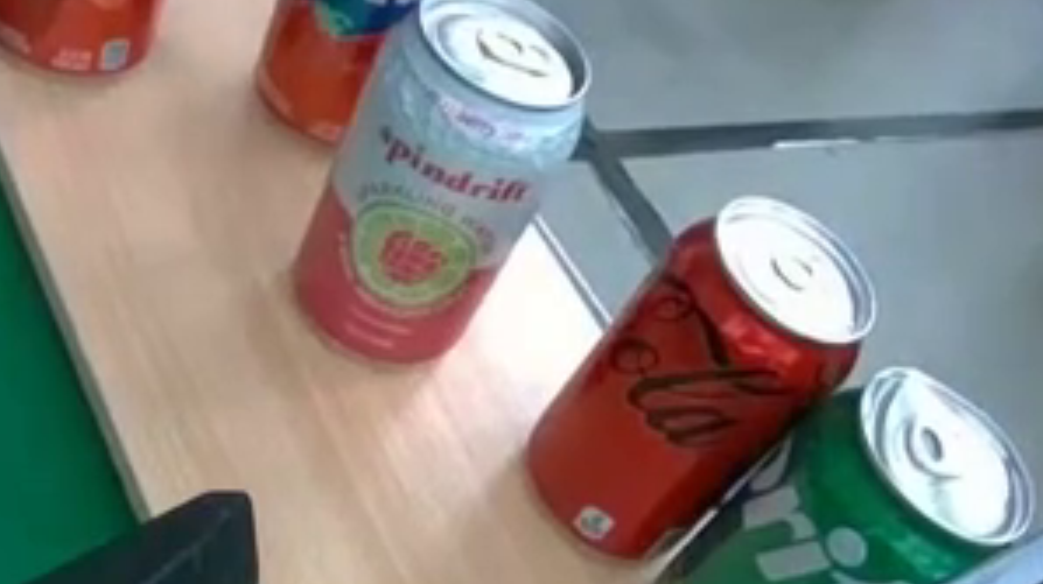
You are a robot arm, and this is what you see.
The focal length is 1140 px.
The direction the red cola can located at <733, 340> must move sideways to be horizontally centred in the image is left.
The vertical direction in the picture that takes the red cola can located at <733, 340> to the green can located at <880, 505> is down.
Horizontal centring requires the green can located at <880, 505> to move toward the left.
